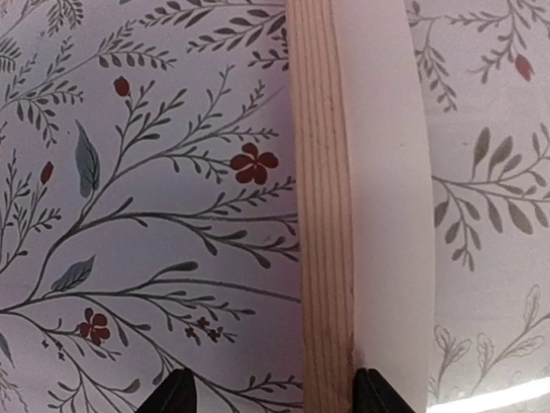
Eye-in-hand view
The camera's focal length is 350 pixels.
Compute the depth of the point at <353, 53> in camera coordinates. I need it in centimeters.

about 10.7 cm

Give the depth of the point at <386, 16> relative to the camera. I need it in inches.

about 4.2 in

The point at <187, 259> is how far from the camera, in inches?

about 4.5 in

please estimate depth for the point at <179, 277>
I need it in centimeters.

about 11.5 cm

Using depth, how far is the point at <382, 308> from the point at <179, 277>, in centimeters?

about 6.9 cm

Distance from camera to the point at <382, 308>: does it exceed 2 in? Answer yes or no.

yes

